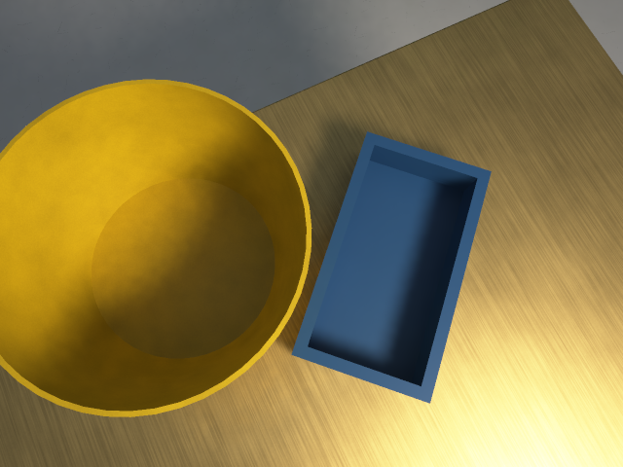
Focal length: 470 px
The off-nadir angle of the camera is 14°.
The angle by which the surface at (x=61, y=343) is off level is 77°.
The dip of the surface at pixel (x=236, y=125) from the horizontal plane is 83°.
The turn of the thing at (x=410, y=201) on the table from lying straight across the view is 71°.
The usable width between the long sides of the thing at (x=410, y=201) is 0.077 metres.
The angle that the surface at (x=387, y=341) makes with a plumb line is 90°.
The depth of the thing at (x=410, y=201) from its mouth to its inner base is 0.029 metres.
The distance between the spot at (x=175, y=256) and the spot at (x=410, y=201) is 0.182 metres.
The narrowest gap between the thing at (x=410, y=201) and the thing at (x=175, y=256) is 0.015 metres.
